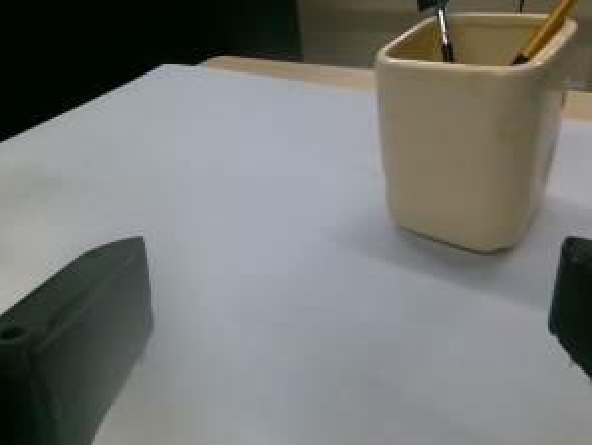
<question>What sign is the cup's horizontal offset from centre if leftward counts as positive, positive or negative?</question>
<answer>negative</answer>
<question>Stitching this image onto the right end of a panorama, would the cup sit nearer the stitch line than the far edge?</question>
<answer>no</answer>
